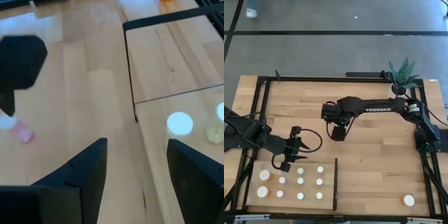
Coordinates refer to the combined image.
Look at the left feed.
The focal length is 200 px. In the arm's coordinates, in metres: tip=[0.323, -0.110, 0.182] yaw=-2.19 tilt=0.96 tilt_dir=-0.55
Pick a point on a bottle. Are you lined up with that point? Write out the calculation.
Bottle: pixel (16, 127)
Going straight down, the gripper lands at: (142, 210)
Error right in the image ≈ -0.179 m
Error up in the image ≈ 0.105 m
Image right, in the arm's axes = (cos(yaw), sin(yaw)) = (cos(-2.19), sin(-2.19)) = (-0.580, -0.814)
Image up, in the arm's axes = (-sin(yaw), cos(yaw)) = (0.814, -0.580)
Move = error right * image right + error up * image up = -0.179 * (-0.580, -0.814) + 0.105 * (0.814, -0.580) = (0.189, 0.085) m
New position = tip + move = (0.323, -0.110) + (0.189, 0.085) = (0.512, -0.025) m
Length of the move = sqrt(0.189^2 + 0.085^2) = 0.207 m
Lined up (within 0.02 m)? 0.207 >= 0.02, so no
